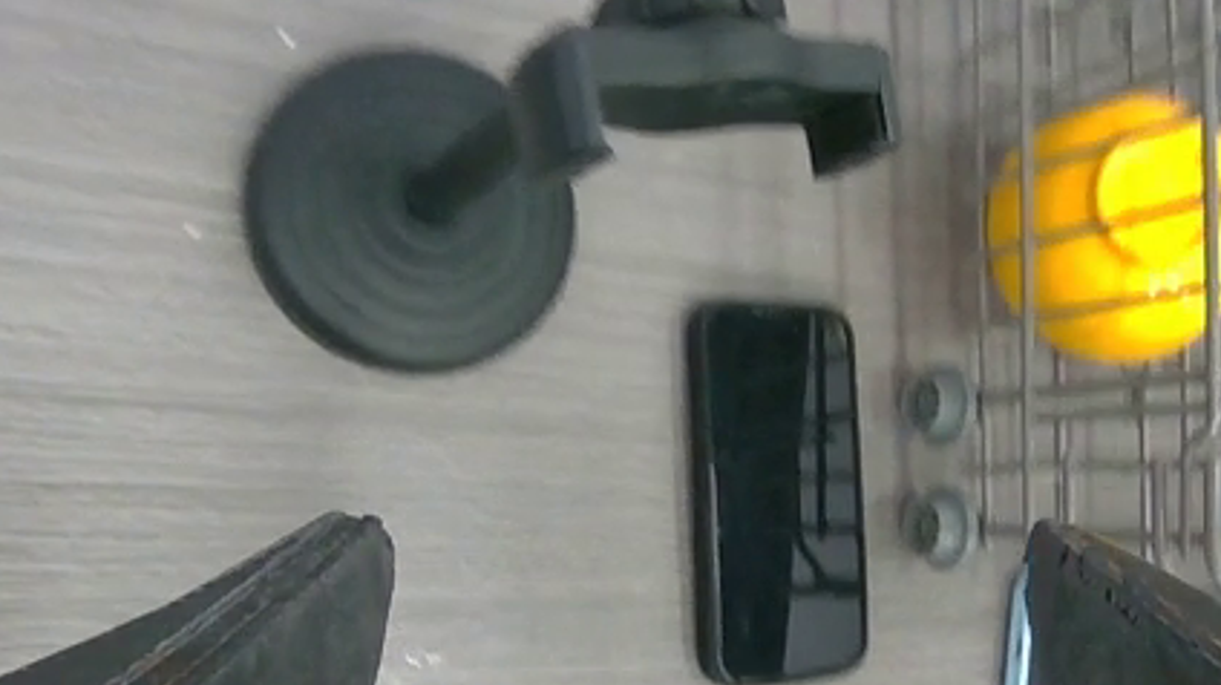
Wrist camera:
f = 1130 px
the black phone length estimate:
147 mm.
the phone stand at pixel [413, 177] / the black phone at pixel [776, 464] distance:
174 mm.
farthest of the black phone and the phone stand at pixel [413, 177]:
The black phone.
